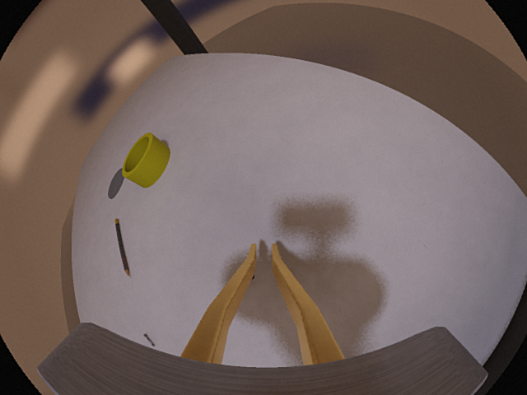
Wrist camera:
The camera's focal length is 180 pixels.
[INFO] the pencil @ (x=122, y=248) position wrt fingertips: 26.2 cm to the left, 6.3 cm down, 9.7 cm forward
[INFO] the point at (x=260, y=164) position wrt fingertips: 0.4 cm to the left, 7.4 cm up, 7.7 cm forward
[INFO] the coaster @ (x=115, y=184) position wrt fingertips: 38.1 cm to the left, 4.6 cm up, 21.9 cm forward
[INFO] the roll of tape @ (x=149, y=161) position wrt fingertips: 19.2 cm to the left, 8.8 cm up, 12.3 cm forward
[INFO] the point at (x=152, y=171) position wrt fingertips: 19.2 cm to the left, 7.1 cm up, 13.3 cm forward
[INFO] the point at (x=402, y=142) position wrt fingertips: 15.9 cm to the right, 10.6 cm up, 2.6 cm forward
